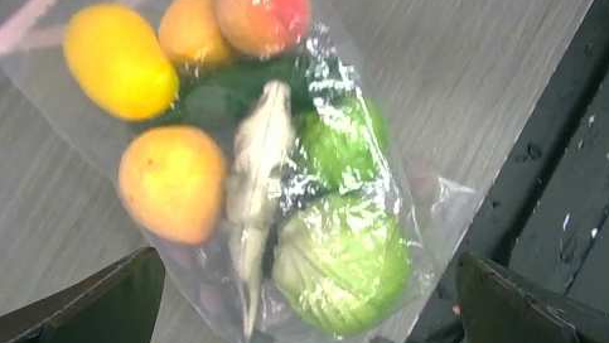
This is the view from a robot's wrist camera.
In a straight line, how far is the yellow lemon at (117, 62) from the fingertips in meters? Number only.
Answer: 0.239
Tell me how far the end effector's fingertips are from the bag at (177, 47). Answer in meters. Number only.
Answer: 0.247
